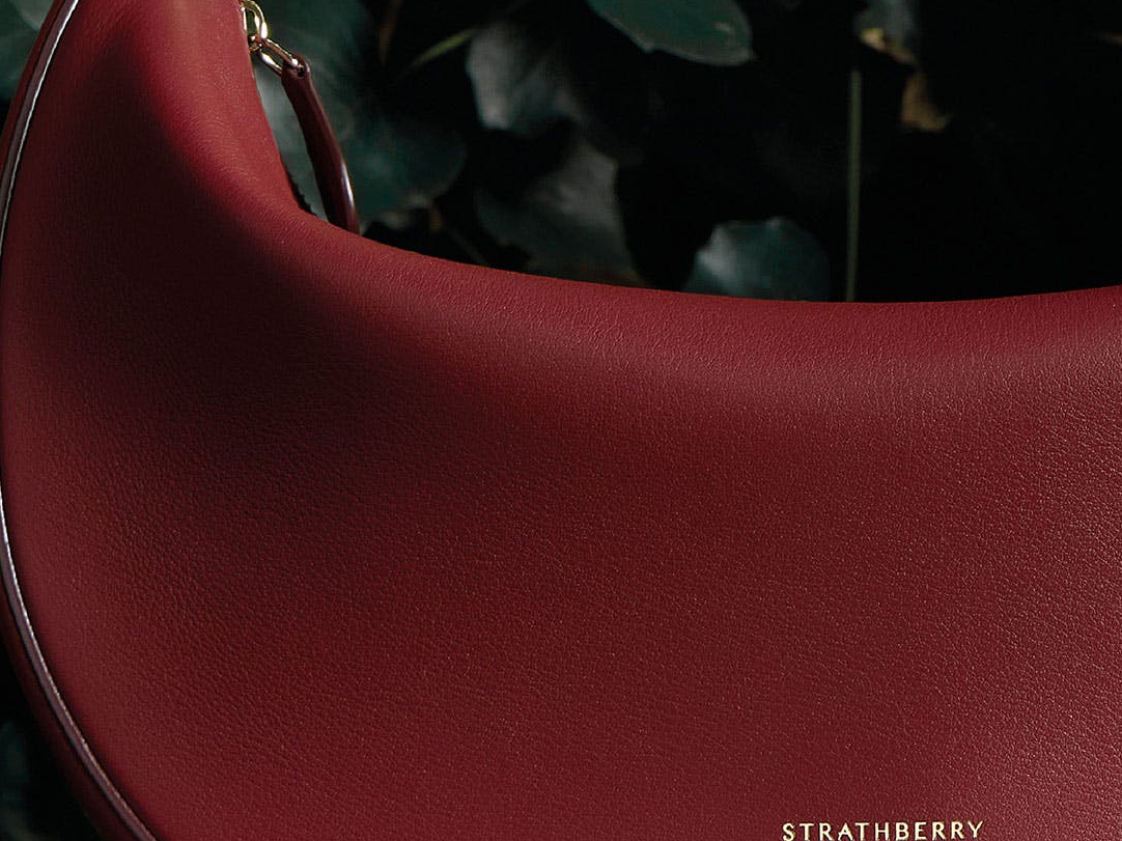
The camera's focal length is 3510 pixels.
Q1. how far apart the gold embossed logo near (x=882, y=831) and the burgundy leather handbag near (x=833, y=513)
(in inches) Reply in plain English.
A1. Around 1.8 inches.

